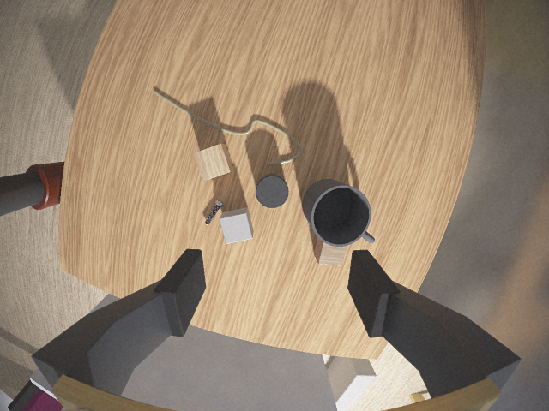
What is the depth gap between the gripper fingertips and the block located at [214, 162], along the approach direction only (millimeters)? Leave out the unit.
235
How far laterally do the gripper fingers have to travel to be aligned with the block located at [328, 253] (millimeters)?
right: 76
The gripper needs to line up with the block located at [237, 225]; what side-to-side move does that take (millimeters)?
left: 55
Teleop check — nudging the hand 200 millimeters forward, would it still be short of the bolt? Return a boolean.
true
gripper has to go right for the bolt? Return a boolean.
false
